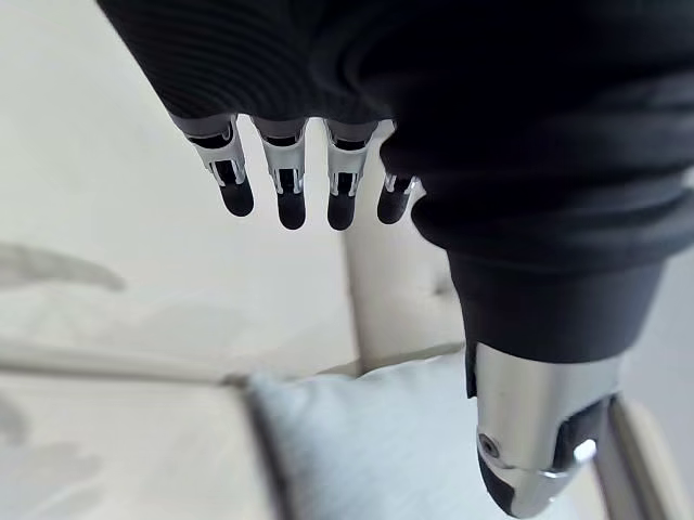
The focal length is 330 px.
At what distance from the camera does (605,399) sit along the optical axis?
0.238 ft

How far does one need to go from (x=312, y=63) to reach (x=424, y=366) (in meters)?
0.470

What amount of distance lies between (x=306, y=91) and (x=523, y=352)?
2.78 inches

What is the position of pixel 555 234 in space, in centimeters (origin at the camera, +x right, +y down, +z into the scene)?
(3.2, -0.6, 5.2)

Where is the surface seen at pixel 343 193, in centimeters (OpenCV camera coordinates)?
(-0.6, -3.9, 16.8)

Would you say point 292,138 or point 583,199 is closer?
point 583,199

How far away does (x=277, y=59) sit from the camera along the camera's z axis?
0.060m

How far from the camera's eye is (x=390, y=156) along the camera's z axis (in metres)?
0.064

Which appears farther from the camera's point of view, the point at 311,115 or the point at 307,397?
the point at 307,397

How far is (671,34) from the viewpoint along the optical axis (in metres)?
0.038

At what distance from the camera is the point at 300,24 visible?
5.2cm

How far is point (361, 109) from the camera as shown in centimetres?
7.3

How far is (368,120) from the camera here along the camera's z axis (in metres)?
0.079

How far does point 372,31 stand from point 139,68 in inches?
12.15

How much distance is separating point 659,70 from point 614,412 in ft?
2.043

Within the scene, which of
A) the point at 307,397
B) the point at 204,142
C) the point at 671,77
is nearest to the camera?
the point at 671,77

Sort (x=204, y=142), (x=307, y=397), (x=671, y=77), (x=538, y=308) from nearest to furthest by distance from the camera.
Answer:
(x=671, y=77), (x=538, y=308), (x=204, y=142), (x=307, y=397)

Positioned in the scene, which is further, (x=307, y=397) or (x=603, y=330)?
(x=307, y=397)

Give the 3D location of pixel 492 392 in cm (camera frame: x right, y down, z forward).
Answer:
(3.3, 2.9, 7.8)

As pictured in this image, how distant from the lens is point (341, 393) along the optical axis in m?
0.370

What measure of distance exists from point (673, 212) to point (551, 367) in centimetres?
3.4

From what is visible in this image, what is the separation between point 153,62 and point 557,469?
0.132 m

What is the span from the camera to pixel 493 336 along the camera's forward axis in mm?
69
